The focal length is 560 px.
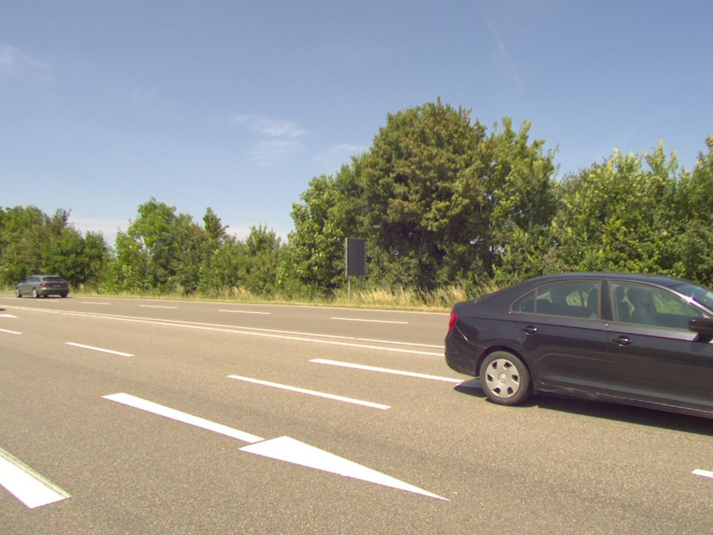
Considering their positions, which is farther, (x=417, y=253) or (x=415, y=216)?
(x=417, y=253)

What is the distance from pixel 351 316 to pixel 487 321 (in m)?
13.1

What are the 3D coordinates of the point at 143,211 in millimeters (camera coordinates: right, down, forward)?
(-15659, -4020, 41496)

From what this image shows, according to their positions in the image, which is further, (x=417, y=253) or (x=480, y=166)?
(x=417, y=253)

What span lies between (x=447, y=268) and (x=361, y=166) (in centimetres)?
786

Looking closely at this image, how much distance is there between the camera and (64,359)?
10.0 meters

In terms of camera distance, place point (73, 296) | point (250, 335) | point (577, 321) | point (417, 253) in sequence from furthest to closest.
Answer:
point (73, 296)
point (417, 253)
point (250, 335)
point (577, 321)

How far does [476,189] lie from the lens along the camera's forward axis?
22.4 metres

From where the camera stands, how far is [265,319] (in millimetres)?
17965

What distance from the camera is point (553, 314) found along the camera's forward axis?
20.0 ft

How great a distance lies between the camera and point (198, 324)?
16.7m

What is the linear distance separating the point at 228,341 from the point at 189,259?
26.1 metres

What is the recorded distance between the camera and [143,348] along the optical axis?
11.3 metres

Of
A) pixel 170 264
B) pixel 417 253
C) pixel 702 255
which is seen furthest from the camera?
pixel 170 264

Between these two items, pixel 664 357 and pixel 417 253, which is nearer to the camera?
pixel 664 357

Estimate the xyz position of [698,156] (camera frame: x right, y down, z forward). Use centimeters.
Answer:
(1140, -359, 1810)

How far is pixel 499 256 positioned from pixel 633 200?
230 inches

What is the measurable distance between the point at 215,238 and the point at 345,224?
1618 cm

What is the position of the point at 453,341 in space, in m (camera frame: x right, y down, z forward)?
(1.17, 0.86, 6.61)

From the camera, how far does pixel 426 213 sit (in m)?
24.6

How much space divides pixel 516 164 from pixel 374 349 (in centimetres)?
1530

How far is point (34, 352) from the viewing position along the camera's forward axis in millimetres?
10981

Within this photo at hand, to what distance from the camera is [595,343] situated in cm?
536
